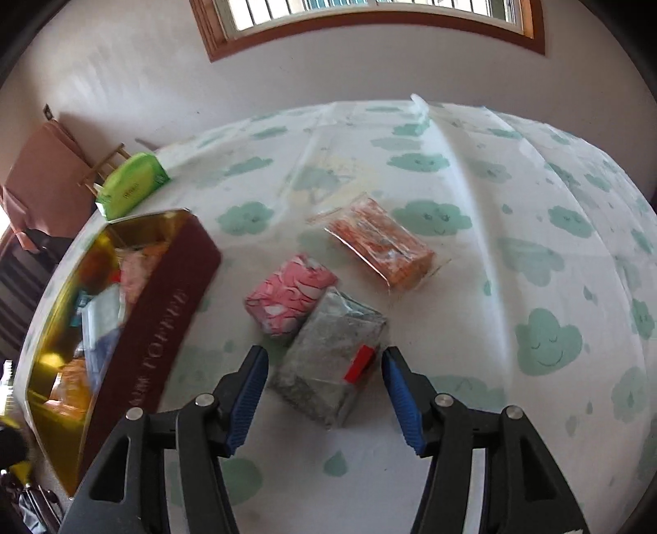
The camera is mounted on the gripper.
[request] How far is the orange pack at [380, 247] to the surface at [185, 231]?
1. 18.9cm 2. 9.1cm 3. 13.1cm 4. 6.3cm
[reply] 3.
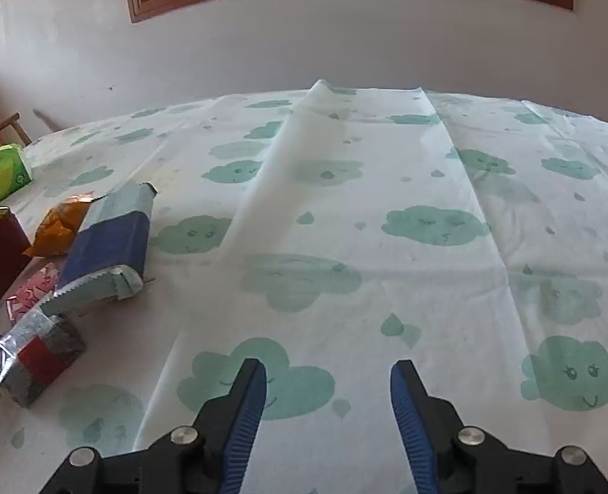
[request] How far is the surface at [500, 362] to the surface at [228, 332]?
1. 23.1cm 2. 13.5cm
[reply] 2.
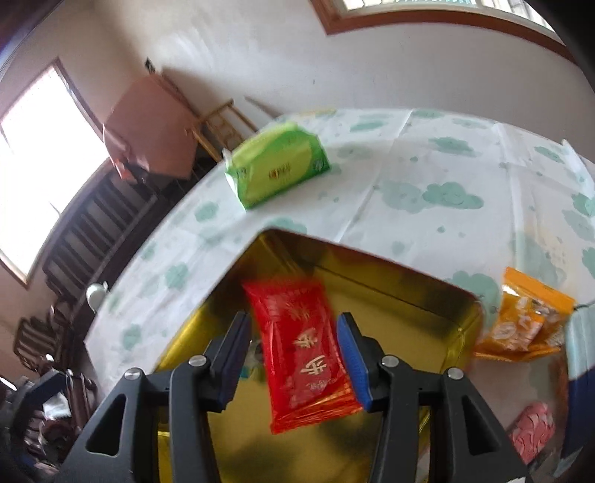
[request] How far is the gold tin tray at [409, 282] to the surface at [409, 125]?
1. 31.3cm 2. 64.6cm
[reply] 1.
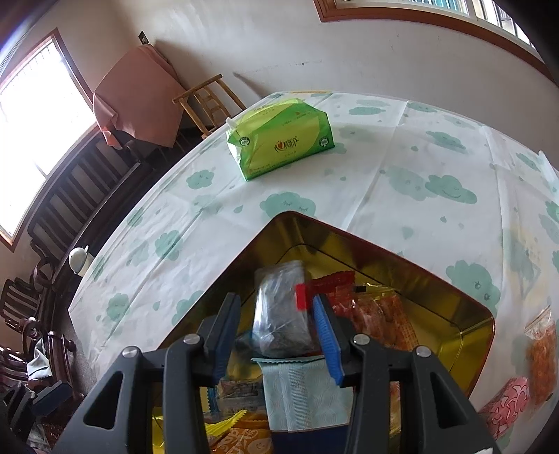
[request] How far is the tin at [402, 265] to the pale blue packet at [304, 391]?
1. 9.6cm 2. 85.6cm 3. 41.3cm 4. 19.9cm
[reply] 1.
